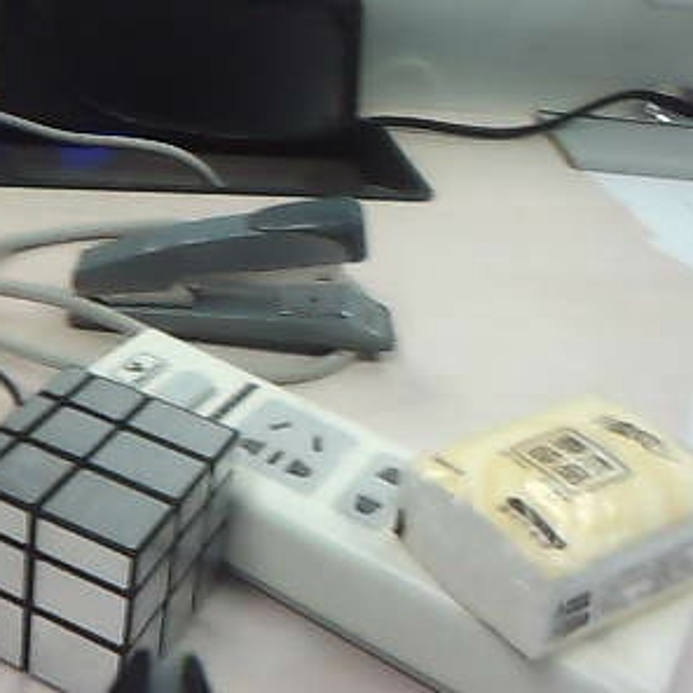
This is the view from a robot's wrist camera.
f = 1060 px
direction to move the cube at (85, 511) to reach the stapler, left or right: right
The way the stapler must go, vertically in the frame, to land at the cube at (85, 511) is down.
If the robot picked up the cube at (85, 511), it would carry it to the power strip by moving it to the right in the frame.
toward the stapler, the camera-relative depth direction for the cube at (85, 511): farther
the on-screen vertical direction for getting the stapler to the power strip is down
